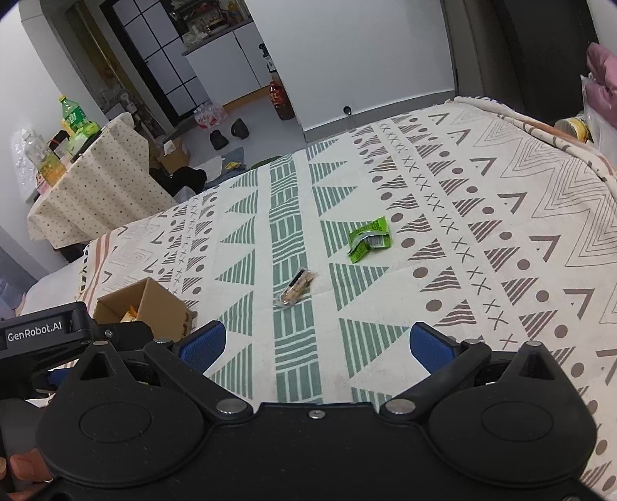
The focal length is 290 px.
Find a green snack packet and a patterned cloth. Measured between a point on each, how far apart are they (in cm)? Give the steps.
Green snack packet: pixel (373, 235), depth ≈ 34.8 cm
Patterned cloth: pixel (502, 253), depth ≈ 28.9 cm
Gap across the image ≈ 15.0 cm
Depth gap = 34.8 - 28.9 = 5.9 cm
Total distance = √(gap across the image² + depth gap²) = √(15.0² + 5.9²) = 16.1 cm
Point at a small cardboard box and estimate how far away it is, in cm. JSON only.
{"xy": [159, 308], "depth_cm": 33.1}
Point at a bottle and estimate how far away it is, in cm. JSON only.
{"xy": [275, 91], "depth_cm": 164.5}
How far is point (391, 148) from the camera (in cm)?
47.2
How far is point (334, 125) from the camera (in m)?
1.447
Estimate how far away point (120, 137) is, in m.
0.766
